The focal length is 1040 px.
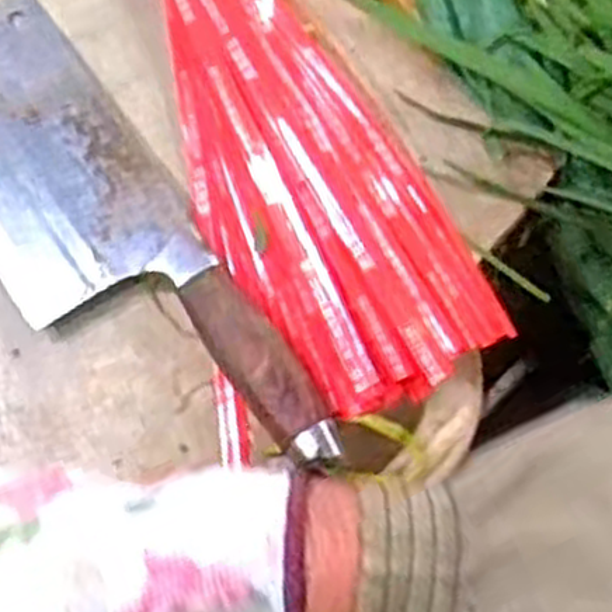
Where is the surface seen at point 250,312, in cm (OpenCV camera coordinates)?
(-2.4, 0.3, 45.7)

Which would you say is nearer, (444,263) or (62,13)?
(444,263)

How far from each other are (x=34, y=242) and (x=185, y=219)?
0.233 ft

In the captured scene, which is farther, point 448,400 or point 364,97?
point 364,97

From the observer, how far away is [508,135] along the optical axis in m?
0.49

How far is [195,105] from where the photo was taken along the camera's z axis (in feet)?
1.68

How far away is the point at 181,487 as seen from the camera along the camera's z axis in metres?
0.29

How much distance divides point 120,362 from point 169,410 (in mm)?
32

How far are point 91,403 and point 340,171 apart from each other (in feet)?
0.50

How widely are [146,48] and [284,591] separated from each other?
347 mm

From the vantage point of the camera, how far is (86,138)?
0.52 m

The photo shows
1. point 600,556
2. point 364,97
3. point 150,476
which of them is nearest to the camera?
point 600,556

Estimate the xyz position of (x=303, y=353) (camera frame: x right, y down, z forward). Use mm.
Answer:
(-1, 21, 461)

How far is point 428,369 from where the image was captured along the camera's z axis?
0.44 metres

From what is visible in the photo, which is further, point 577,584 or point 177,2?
point 177,2

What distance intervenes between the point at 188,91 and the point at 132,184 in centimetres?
5.6

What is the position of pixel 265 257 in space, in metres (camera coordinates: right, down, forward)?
(-0.018, -0.022, 0.478)

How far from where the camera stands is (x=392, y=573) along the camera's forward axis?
263 mm

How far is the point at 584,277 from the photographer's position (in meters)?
0.52

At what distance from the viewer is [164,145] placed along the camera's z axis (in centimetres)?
51.9

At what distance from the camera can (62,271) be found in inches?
19.08

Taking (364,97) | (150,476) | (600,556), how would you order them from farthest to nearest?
(364,97) → (150,476) → (600,556)

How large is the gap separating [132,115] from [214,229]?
0.08m
